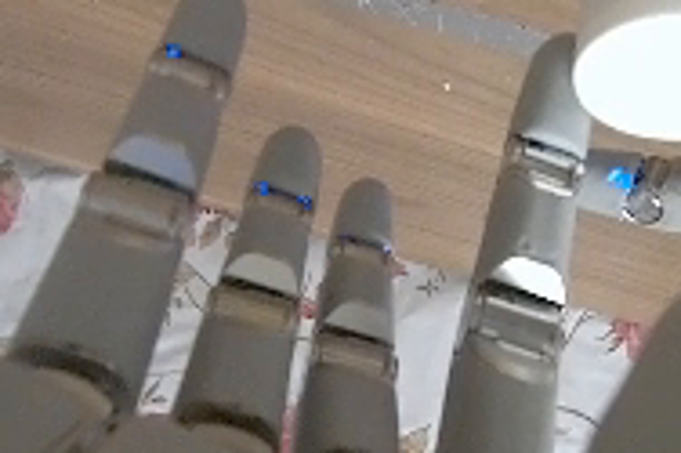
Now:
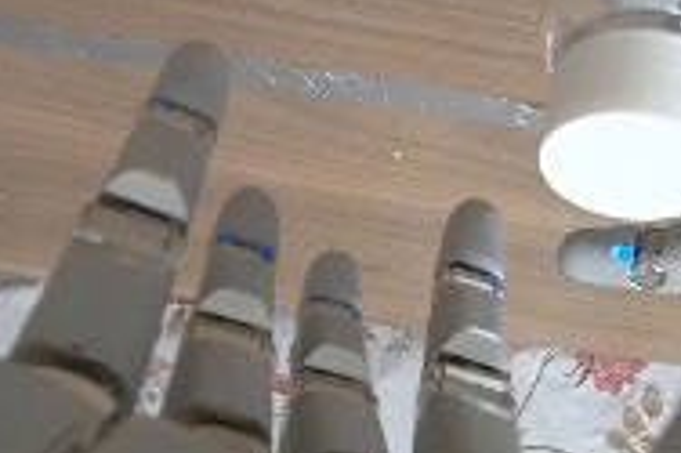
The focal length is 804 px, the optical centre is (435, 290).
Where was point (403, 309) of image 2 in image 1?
[440, 251]
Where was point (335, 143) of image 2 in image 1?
[383, 66]
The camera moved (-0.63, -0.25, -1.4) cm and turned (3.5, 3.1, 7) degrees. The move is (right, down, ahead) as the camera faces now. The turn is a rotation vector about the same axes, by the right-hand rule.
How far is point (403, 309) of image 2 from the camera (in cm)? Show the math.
Match in image 1: (440, 251)
Lens distortion: small
Corrected for the turn = (440, 251) rotated by (-3.5, -3.1, -7) degrees = (395, 302)
Parallax in x = 395 - 403 = -8 px, too small to triangulate
Depth by eye ≈ 57.8 cm
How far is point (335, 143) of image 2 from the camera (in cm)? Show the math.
Match in image 1: (383, 66)
Lens distortion: small, but non-square pixels can throw off triangulation
Depth by eye ≈ 40.6 cm
